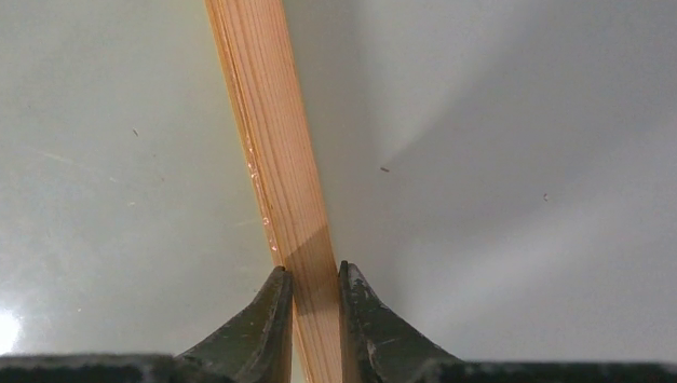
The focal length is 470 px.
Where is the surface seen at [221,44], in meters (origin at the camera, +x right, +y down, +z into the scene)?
(-0.032, -0.040, 0.127)

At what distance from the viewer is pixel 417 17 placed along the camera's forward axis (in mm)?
141

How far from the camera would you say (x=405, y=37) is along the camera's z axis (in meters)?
0.14

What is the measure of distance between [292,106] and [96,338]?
0.11 meters

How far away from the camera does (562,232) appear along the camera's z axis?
6.84 inches

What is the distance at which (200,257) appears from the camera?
155mm

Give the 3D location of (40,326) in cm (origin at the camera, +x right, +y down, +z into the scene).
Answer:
(-10.4, 4.7, 15.4)

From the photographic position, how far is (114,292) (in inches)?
6.06

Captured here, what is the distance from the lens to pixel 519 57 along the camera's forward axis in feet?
0.49

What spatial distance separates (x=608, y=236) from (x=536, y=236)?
0.03 meters

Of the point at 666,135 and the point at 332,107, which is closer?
the point at 332,107

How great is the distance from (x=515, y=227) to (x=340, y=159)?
7.0 cm

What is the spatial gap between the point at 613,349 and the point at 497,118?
119 millimetres

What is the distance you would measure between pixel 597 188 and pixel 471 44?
72 millimetres

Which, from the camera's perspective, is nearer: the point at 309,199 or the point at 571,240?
the point at 309,199

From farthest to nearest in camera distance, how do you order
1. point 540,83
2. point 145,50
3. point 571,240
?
point 571,240, point 540,83, point 145,50

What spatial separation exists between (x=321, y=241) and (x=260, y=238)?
2.4 cm

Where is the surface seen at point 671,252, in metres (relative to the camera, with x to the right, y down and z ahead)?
(0.129, 0.024, 0.184)

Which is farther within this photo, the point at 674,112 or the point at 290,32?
the point at 674,112

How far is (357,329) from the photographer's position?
91 millimetres

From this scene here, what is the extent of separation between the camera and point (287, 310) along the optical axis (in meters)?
0.11

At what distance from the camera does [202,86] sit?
0.451 ft

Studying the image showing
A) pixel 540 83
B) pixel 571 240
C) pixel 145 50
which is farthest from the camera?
pixel 571 240
